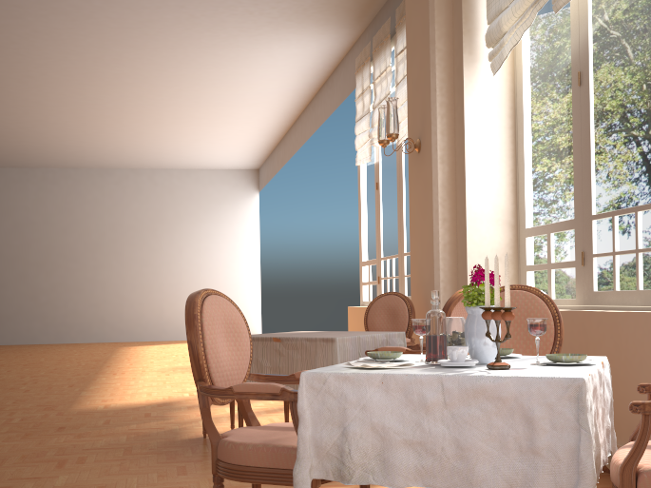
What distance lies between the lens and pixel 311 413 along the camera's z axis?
7.79 ft

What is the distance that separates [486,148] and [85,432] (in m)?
3.31

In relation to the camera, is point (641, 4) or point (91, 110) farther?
point (91, 110)

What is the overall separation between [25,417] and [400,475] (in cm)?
503

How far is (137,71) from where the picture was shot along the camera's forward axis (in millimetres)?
11434

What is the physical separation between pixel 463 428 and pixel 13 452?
3619 millimetres

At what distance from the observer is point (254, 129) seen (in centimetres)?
1546

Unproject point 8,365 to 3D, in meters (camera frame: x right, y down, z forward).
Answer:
(-4.69, 1.79, 12.19)

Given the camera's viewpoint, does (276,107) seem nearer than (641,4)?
No

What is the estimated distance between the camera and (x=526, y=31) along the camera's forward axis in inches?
217

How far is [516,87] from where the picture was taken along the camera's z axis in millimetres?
5620

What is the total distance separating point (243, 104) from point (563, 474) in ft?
38.8

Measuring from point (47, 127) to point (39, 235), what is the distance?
480 cm

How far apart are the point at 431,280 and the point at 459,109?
114 cm

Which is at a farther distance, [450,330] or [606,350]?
[606,350]

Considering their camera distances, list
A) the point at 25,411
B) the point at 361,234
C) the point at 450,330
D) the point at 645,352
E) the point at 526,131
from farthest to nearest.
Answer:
the point at 361,234
the point at 25,411
the point at 526,131
the point at 645,352
the point at 450,330

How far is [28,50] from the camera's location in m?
10.4

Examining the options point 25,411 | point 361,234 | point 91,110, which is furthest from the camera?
point 91,110

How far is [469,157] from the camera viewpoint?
5.55m

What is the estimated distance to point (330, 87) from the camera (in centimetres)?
1191

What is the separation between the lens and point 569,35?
4.94m

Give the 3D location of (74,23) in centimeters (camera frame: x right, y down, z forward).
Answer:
(-279, -244, 942)

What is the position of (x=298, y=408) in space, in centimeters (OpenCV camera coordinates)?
(-8, 47, 238)
